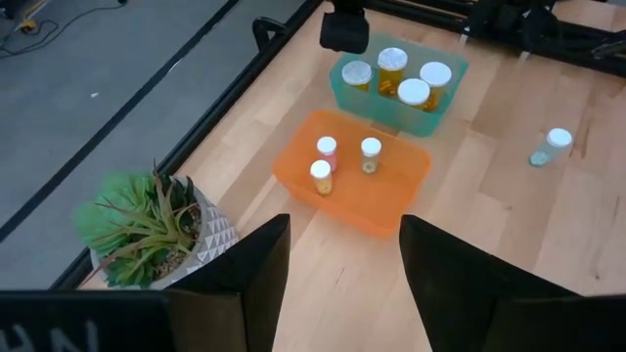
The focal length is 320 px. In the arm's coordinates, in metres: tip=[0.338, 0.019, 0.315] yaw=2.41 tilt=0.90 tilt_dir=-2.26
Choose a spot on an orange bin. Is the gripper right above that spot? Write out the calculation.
Orange bin: at (368, 200)
Going straight down, the gripper lands at: (341, 332)
Offset right in the image ≈ 0.047 m
Offset up in the image ≈ 0.174 m
Image right, in the arm's axes = (cos(yaw), sin(yaw)) = (cos(2.41), sin(2.41)) = (-0.744, 0.668)
Image up, in the arm's axes = (-sin(yaw), cos(yaw)) = (-0.668, -0.744)
Move = offset right × image right + offset up × image up = 0.047 × (-0.744, 0.668) + 0.174 × (-0.668, -0.744) = (-0.151, -0.098) m
Target = tip + move = (0.338, 0.019) + (-0.151, -0.098) = (0.187, -0.079) m
Length of the move = √((-0.151)² + (-0.098)²) = 0.180 m
Lined up (within 0.02 m)? 0.180 ≥ 0.02, so no
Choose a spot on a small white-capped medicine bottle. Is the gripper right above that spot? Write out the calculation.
Small white-capped medicine bottle: at (558, 142)
Going straight down, the gripper lands at: (341, 332)
Offset right in the image ≈ 0.290 m
Offset up in the image ≈ 0.212 m
Image right, in the arm's axes = (cos(yaw), sin(yaw)) = (cos(2.41), sin(2.41)) = (-0.744, 0.668)
Image up, in the arm's axes = (-sin(yaw), cos(yaw)) = (-0.668, -0.744)
Move = offset right × image right + offset up × image up = 0.290 × (-0.744, 0.668) + 0.212 × (-0.668, -0.744) = (-0.357, 0.036) m
Target = tip + move = (0.338, 0.019) + (-0.357, 0.036) = (-0.019, 0.055) m
Length of the move = √((-0.357)² + 0.036²) = 0.359 m
Lined up (within 0.02 m)? 0.359 ≥ 0.02, so no
